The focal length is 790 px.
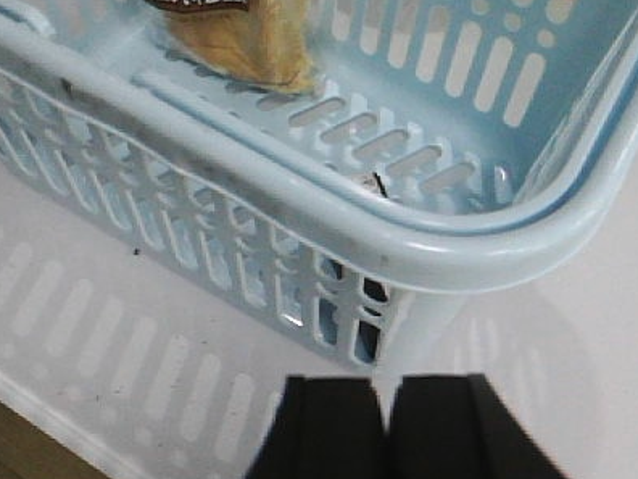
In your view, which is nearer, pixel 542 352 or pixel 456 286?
pixel 456 286

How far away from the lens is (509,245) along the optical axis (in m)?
0.217

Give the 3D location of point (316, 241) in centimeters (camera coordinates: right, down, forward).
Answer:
(-0.1, 0.0, 22.9)

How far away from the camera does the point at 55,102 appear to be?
0.255 meters

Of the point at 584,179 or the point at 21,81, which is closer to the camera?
the point at 584,179

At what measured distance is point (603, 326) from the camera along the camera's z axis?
415 mm

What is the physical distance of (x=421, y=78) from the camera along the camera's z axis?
0.457 meters

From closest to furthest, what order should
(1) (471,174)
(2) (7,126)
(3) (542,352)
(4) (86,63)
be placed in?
(4) (86,63) → (2) (7,126) → (3) (542,352) → (1) (471,174)

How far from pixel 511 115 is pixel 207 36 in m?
0.177

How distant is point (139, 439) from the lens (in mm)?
371

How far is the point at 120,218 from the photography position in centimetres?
40.0

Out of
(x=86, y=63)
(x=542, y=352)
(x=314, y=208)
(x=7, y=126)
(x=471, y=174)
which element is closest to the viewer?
(x=314, y=208)

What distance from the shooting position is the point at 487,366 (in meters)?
0.399

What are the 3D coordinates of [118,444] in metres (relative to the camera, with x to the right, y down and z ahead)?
(-0.090, 0.092, 0.370)

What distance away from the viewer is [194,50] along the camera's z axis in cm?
45.7

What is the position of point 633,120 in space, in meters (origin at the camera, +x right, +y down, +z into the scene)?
(0.099, -0.038, 0.244)

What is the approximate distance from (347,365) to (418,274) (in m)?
0.169

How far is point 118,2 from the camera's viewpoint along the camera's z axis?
47.4 centimetres

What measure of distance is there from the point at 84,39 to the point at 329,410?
408 millimetres

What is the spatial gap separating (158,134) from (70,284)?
197 millimetres

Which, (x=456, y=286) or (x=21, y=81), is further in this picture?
(x=21, y=81)

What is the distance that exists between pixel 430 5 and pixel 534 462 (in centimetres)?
36.2

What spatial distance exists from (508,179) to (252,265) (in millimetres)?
169
